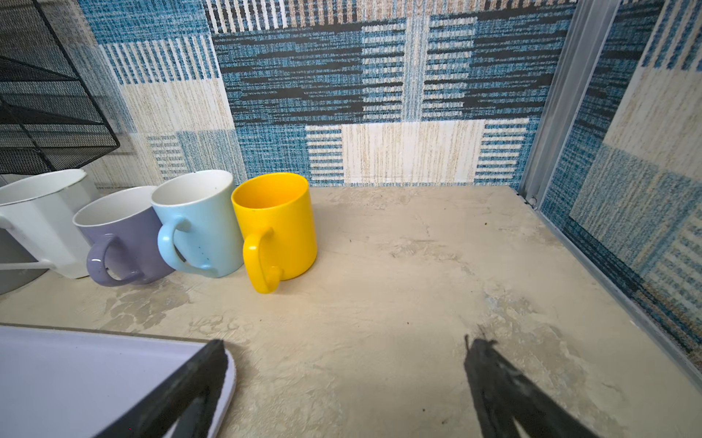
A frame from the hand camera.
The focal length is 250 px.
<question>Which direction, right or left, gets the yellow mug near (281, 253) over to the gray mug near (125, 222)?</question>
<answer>Left.</answer>
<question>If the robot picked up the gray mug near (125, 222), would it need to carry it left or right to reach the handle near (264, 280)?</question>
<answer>Right.</answer>
